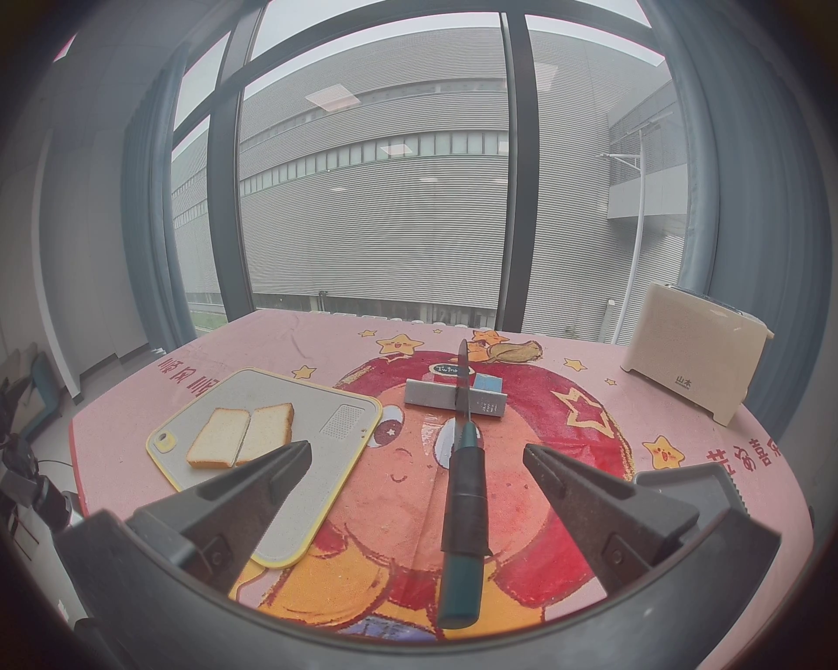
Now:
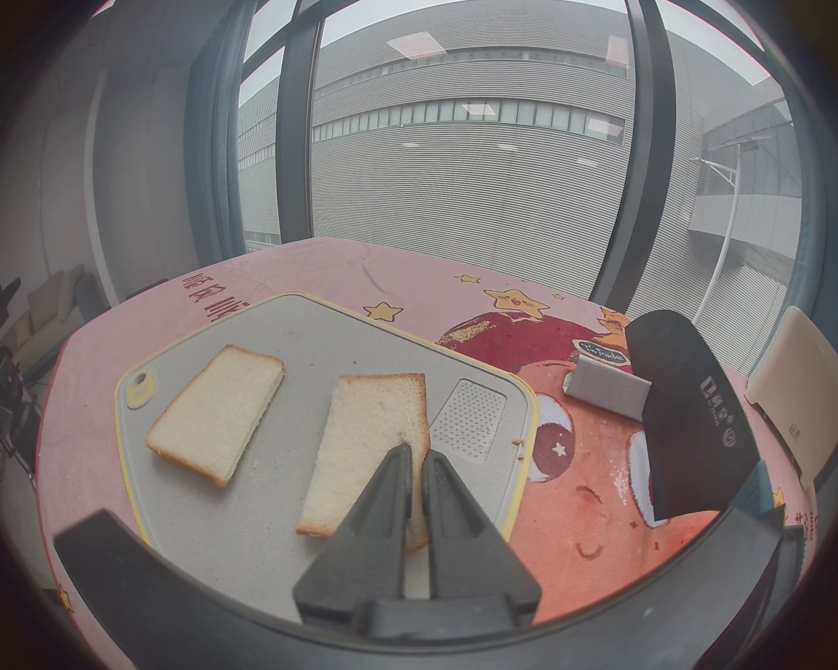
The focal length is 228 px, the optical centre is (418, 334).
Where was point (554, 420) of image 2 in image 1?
[393, 418]
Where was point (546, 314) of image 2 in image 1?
[417, 350]
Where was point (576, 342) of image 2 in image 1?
[432, 366]
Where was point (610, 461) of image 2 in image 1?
[424, 435]
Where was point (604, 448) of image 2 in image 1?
[423, 428]
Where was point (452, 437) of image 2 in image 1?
[331, 432]
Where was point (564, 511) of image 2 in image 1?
[385, 460]
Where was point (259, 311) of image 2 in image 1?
[227, 384]
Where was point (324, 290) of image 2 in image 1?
[266, 363]
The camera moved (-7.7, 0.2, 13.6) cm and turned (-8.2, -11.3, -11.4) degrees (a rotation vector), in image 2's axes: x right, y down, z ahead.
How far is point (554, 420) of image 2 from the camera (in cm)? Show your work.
Match in image 1: (393, 418)
Lens distortion: too large to triangulate
Depth ≈ 12.2 cm
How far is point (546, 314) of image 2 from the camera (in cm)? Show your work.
Match in image 1: (417, 350)
Lens distortion: too large to triangulate
Depth ≈ 24.8 cm
